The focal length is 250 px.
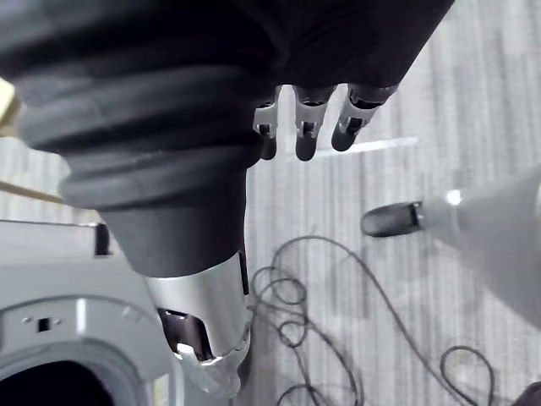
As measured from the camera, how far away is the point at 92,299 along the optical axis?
15.51 inches

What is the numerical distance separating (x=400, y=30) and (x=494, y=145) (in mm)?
620

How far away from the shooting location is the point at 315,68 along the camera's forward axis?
82 millimetres

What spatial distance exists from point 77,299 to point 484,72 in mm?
865

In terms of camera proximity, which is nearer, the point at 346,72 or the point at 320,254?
the point at 346,72

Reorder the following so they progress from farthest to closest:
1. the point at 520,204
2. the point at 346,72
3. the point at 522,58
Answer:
the point at 522,58 → the point at 520,204 → the point at 346,72

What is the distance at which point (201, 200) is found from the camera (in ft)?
0.196

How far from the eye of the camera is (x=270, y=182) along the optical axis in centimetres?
71.0

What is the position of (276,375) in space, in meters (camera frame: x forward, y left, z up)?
(0.658, -0.035, -0.418)

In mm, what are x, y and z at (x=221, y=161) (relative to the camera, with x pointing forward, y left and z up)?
(60, 10, 12)

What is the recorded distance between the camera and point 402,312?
0.549m

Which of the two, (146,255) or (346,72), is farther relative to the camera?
(346,72)

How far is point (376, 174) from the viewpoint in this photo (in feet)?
1.966

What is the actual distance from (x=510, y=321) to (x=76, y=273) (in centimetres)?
75.6

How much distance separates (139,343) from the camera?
0.452 metres

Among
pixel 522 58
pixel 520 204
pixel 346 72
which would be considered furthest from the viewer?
pixel 522 58

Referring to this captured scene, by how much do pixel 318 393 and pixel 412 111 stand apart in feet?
2.282

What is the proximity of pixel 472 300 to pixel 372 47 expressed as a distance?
0.612 m

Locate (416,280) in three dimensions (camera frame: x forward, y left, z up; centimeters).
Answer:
(54.5, -32.7, -14.4)

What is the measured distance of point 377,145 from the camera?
60.5 cm

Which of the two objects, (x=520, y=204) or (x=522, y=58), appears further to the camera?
(x=522, y=58)

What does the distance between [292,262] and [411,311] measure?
0.281 metres

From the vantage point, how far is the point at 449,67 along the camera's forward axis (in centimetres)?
55.9
